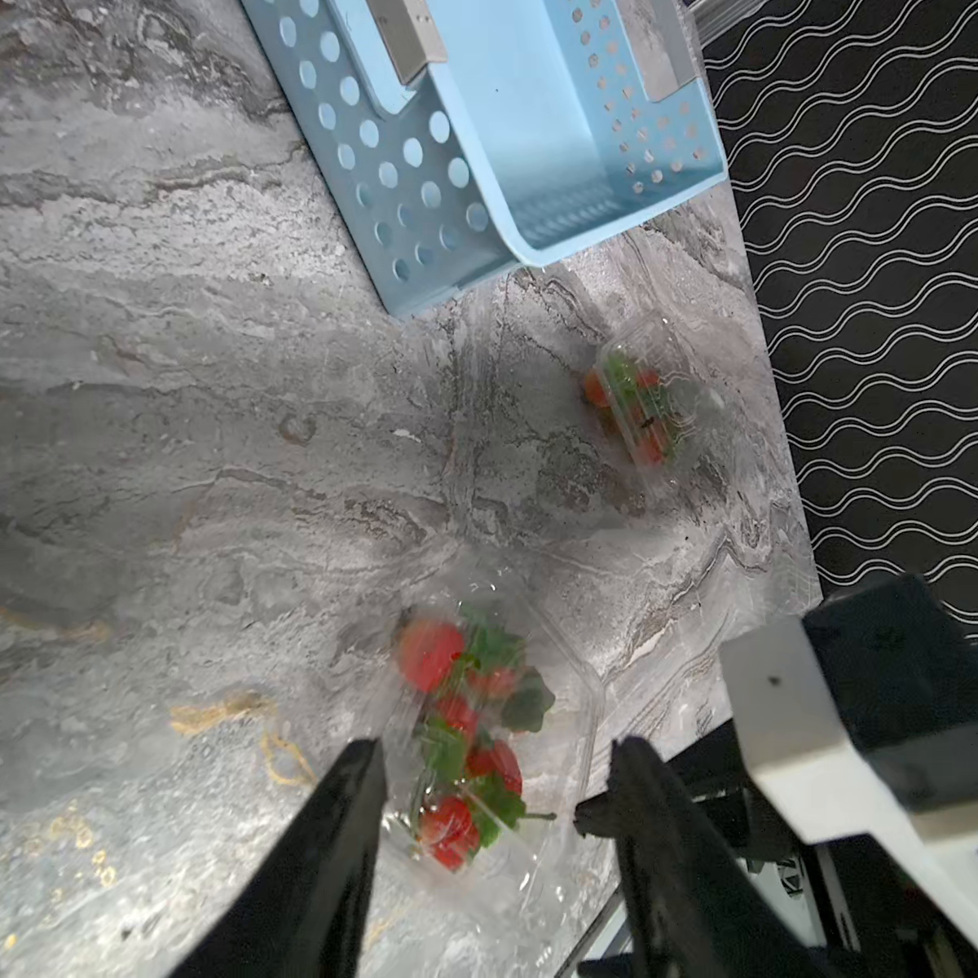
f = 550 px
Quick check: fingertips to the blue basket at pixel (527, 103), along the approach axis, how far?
around 36.1 cm
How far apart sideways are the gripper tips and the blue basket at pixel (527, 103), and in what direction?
1.7 cm right
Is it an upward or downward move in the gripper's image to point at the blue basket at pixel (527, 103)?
up
